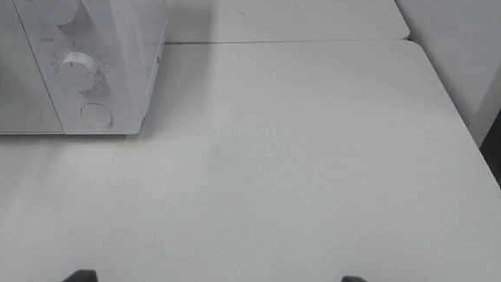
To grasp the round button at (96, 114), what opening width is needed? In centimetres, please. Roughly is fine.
Close to 4 cm.
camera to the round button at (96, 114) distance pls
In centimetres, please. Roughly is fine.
The round button at (96, 114) sits about 51 cm away.
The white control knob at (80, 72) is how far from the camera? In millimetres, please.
I'd say 454 mm.
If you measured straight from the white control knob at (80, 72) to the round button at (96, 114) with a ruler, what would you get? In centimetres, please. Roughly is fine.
Best guess: 7 cm.
